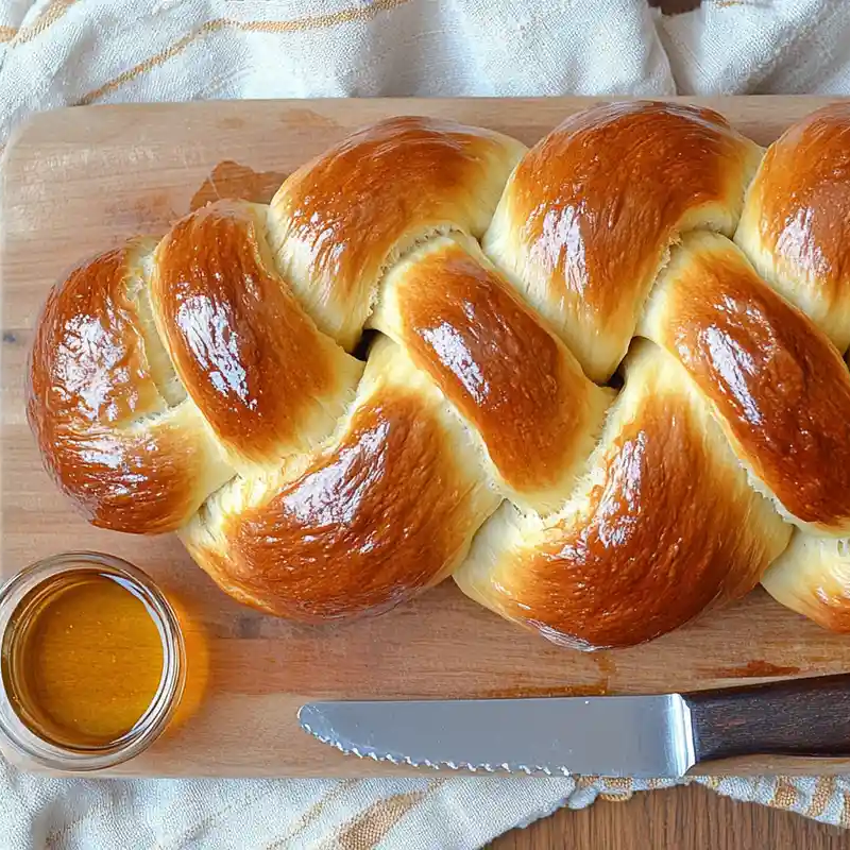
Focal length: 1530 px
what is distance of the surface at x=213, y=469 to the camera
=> 438 mm
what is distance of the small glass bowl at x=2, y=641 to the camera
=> 471 mm
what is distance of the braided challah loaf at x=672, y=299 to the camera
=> 423 mm
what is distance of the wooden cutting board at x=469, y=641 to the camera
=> 494 mm
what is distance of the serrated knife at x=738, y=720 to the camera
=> 477 mm
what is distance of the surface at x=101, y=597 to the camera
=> 485 mm
